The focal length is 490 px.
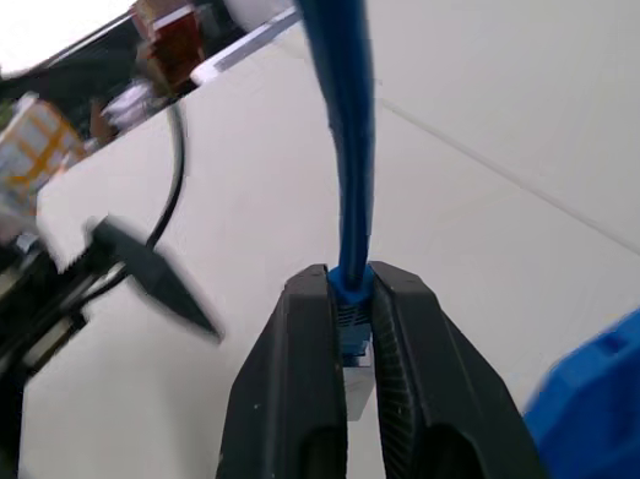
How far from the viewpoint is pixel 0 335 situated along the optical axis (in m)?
0.16

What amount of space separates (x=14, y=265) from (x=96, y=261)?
1.30 inches

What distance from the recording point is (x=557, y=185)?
0.34 metres

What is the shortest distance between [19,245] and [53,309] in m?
0.03

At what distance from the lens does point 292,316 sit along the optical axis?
7.3 cm

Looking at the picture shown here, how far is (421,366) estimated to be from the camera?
6.5cm

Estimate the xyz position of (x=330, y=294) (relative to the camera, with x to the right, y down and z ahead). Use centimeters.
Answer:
(0.2, 0.9, 8.0)

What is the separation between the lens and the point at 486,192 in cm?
35.4

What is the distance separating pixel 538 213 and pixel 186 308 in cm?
24.7

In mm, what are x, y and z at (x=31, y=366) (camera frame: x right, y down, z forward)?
(-103, 45, 167)

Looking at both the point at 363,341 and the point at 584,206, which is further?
the point at 584,206

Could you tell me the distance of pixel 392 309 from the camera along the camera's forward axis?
0.248 feet

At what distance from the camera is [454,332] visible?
0.239ft

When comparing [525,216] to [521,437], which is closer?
[521,437]

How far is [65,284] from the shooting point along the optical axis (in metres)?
0.18

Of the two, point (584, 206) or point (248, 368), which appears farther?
point (584, 206)
